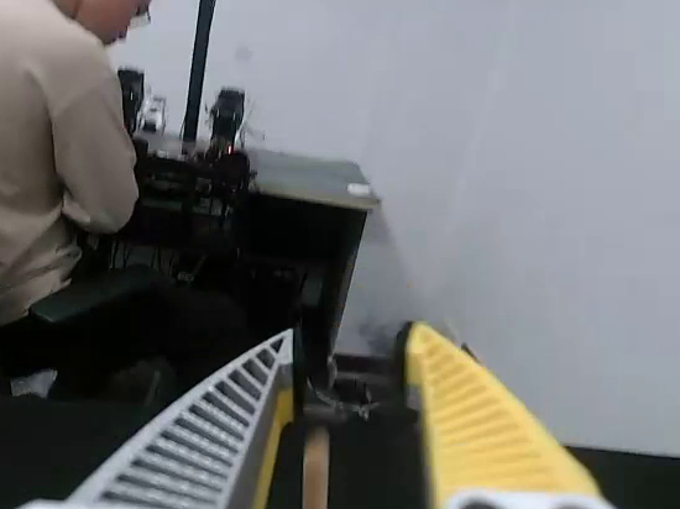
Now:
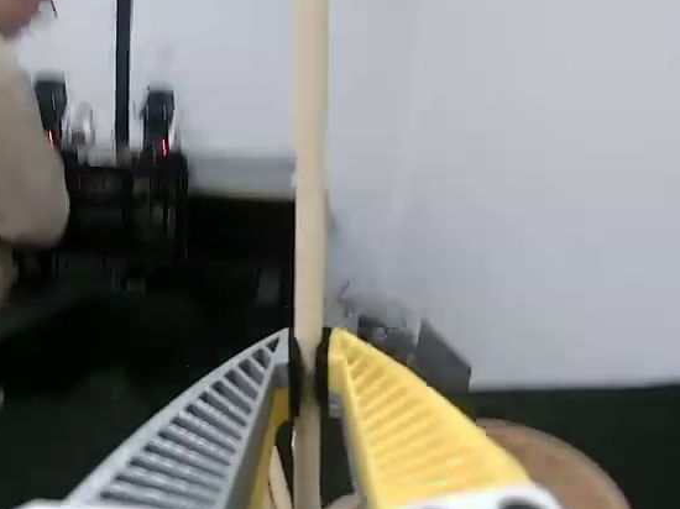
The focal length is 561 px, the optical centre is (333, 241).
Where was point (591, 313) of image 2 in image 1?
[643, 365]
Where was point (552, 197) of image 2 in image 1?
[615, 240]
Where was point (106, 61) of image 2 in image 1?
[184, 54]
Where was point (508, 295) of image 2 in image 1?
[557, 334]
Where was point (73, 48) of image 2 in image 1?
[154, 39]
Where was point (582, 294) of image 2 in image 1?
[636, 345]
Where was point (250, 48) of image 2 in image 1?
[323, 54]
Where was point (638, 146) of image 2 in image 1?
out of view
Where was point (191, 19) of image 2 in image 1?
[268, 20]
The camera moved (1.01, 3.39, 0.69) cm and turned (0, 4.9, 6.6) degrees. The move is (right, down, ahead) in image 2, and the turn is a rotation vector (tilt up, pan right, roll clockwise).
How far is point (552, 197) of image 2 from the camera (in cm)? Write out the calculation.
Match in image 1: (615, 240)
Lens distortion: small
With the camera's turn undone = (615, 240) rotated by (0, -4.9, -6.6) degrees = (555, 212)
Disparity in y = 212 - 197 = 15 px
Pixels from centre = 212 - 241 = -29 px
Depth = (focal length · move down - pixels from centre · move ahead) / disparity = (561 · 3.39 - (-29) · 0.69) / 15 = (1901.79 - (-20.01)) / 15 = 1921.8 / 15 = 128.1 cm
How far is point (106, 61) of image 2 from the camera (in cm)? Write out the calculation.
Match in image 1: (184, 54)
Lens distortion: small
With the camera's turn undone = (184, 54) rotated by (0, -4.9, -6.6) degrees = (110, 70)
Disparity in y = 70 - 61 = 9 px, too small to triangulate
Estimated depth ≈ 214.2 cm
